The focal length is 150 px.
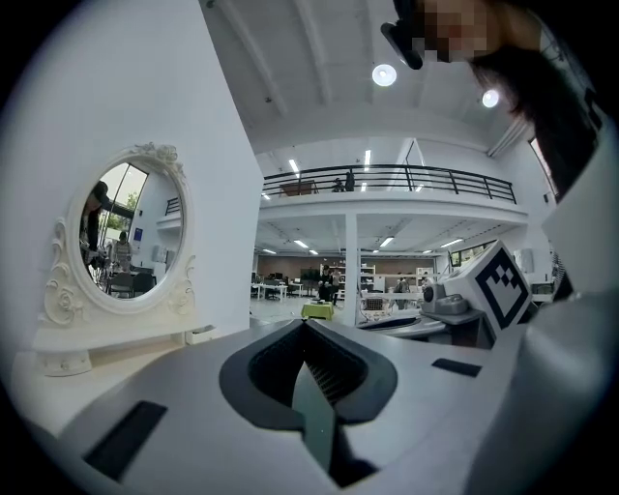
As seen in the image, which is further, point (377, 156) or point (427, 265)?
point (427, 265)

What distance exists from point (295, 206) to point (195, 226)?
2802mm

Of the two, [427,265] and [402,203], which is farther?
[427,265]

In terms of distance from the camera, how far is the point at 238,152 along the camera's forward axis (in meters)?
0.940

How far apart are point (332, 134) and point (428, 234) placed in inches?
160.31

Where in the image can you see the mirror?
[127,232]

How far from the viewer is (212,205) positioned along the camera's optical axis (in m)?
0.748

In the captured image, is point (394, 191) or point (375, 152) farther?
point (375, 152)

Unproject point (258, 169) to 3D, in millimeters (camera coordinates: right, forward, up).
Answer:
(-471, 1268, 758)

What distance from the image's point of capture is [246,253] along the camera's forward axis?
3.703ft

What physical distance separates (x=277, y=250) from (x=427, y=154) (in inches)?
260.95

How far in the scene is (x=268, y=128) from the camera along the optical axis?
3.677 metres

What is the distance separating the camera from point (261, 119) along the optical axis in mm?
3460

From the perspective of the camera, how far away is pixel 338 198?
293.9cm

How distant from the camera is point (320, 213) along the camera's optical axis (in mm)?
3094

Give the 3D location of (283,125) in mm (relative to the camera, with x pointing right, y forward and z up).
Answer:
(-711, 3571, 3683)

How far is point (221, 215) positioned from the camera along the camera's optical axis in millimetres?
829

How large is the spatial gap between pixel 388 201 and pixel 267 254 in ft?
18.159
